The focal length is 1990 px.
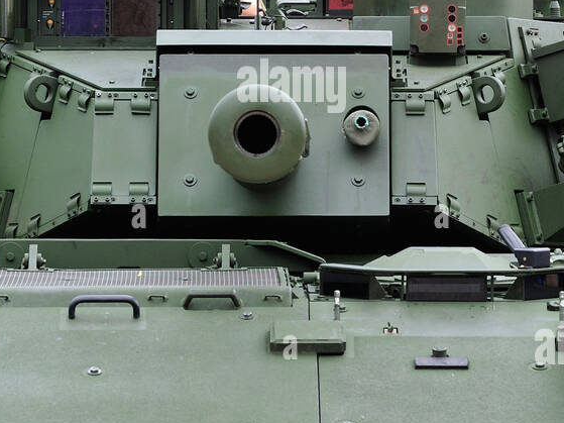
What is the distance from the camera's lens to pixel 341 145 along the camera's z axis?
11.0m

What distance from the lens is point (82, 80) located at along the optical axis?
11586mm

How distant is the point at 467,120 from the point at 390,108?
538 mm

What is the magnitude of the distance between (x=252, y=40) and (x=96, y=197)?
1.29 meters

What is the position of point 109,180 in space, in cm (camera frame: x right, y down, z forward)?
(-95, -17, 1098)

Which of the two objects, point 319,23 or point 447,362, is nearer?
point 447,362

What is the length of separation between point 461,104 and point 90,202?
2317 mm

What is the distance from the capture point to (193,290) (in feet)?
30.4

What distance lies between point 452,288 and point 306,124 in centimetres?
155

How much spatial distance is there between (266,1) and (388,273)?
244 inches

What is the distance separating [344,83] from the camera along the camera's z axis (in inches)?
441

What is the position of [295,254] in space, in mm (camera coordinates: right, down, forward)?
(70, 232, 10673)

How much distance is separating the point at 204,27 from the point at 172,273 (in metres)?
2.90

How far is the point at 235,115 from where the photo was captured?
10326 mm

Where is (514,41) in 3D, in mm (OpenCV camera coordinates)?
(1434, -1047, 12251)

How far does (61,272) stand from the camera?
9845mm

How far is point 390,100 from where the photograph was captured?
11418 millimetres

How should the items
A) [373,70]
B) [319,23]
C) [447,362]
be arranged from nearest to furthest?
[447,362], [373,70], [319,23]

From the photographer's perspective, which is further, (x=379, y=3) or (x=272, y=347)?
(x=379, y=3)

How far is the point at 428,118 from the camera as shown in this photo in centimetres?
1143

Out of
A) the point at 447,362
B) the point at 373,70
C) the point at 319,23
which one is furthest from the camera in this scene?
the point at 319,23

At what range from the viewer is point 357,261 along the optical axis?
36.6ft

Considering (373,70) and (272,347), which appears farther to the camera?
(373,70)
